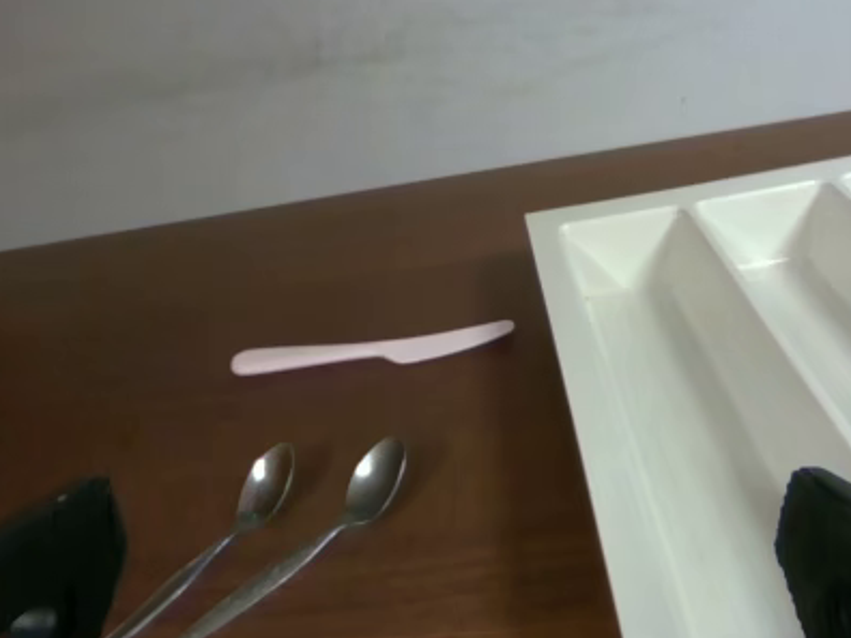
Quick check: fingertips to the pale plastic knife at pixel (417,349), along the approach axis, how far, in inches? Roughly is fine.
11 in
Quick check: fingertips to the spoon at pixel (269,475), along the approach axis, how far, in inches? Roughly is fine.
7 in
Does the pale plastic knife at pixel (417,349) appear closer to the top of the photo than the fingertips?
yes
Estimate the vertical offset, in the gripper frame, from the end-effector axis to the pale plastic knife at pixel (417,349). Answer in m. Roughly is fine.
down 0.15 m
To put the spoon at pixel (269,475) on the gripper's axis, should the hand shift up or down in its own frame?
down
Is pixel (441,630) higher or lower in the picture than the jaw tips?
lower
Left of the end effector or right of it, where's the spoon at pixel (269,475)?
left
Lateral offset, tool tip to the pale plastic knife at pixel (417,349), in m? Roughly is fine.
left 0.02 m
